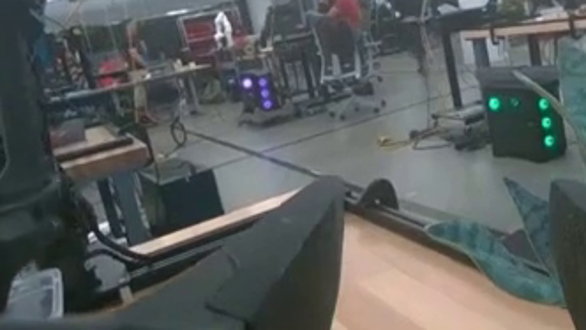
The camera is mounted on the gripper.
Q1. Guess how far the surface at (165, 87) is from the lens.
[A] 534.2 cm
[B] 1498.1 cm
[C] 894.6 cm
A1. A

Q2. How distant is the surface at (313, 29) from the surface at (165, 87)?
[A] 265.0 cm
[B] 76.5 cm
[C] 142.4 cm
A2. C

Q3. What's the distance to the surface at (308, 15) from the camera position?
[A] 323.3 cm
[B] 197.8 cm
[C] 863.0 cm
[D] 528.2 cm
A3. D

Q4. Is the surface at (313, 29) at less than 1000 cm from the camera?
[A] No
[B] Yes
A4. B

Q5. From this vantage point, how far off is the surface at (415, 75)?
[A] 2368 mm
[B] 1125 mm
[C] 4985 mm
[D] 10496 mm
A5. C

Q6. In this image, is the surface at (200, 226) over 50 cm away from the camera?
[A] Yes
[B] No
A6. A

